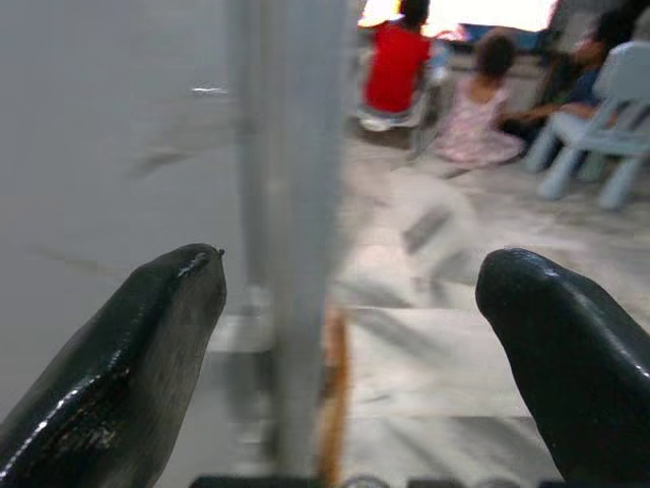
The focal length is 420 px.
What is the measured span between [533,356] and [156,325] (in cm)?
7.0

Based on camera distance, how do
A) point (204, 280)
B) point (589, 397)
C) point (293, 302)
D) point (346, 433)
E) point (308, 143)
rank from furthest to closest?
point (346, 433) > point (293, 302) > point (308, 143) > point (204, 280) > point (589, 397)

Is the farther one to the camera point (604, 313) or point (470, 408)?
point (470, 408)

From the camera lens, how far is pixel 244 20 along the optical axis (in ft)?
0.449

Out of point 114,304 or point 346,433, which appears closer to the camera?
point 114,304

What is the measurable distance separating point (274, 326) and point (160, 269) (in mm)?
178

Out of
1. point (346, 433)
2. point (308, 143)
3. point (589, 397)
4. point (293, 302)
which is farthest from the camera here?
point (346, 433)

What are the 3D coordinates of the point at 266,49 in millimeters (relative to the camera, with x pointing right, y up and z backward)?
(-21, 68, -143)

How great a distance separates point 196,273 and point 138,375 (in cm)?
2.5

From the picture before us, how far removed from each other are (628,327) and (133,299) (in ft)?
0.266

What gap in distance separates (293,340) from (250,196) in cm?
11.1

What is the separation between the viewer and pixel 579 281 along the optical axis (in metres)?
0.077

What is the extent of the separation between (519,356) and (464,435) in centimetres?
95.9

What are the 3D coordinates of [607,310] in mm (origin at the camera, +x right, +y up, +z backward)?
(48, -11, -69)

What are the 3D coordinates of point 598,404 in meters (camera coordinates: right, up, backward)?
(0.042, -0.025, -0.064)

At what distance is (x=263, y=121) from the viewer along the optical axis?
16.0cm

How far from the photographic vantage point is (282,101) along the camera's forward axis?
6.15 inches

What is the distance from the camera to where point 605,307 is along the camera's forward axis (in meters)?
0.070

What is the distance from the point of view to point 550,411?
7.7 cm

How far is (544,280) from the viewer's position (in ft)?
0.261

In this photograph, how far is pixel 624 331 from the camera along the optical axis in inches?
2.54

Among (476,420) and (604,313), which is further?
(476,420)

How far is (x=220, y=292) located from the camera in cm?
10.5
